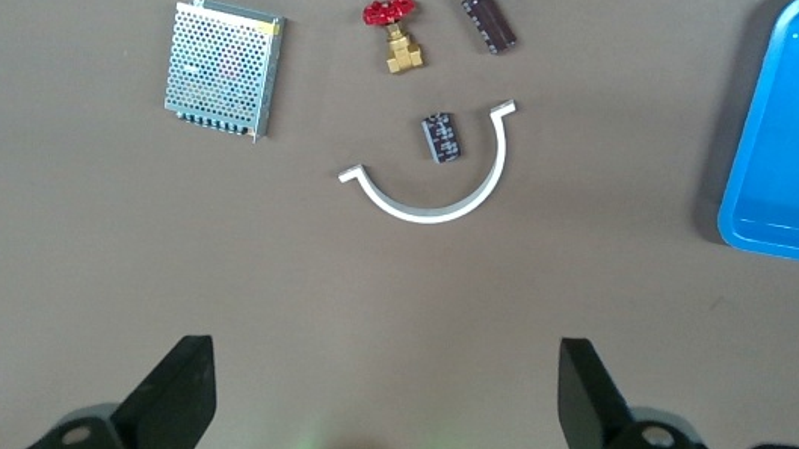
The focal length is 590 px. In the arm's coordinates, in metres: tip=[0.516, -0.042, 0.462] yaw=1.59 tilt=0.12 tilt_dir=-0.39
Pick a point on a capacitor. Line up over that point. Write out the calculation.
Capacitor: pixel (444, 138)
Spot straight below the gripper: (433, 123)
Gap right in the picture: about 0.011 m
Gap up in the picture: about -0.014 m
Picture right, in the arm's axes = (cos(yaw), sin(yaw)) = (cos(1.59), sin(1.59)) = (-0.019, 1.000)
Picture up, in the arm's axes = (-sin(yaw), cos(yaw)) = (-1.000, -0.019)
Move = gap right * picture right + gap up * picture up = 0.011 * (-0.019, 1.000) + (-0.014) * (-1.000, -0.019) = (0.014, 0.011) m
Target = tip + move = (0.516, -0.042) + (0.014, 0.011) = (0.530, -0.031) m
Length of the move = sqrt(0.014^2 + 0.011^2) = 0.018 m
Lined up before moving (within 0.02 m)? 0.018 < 0.02, so yes
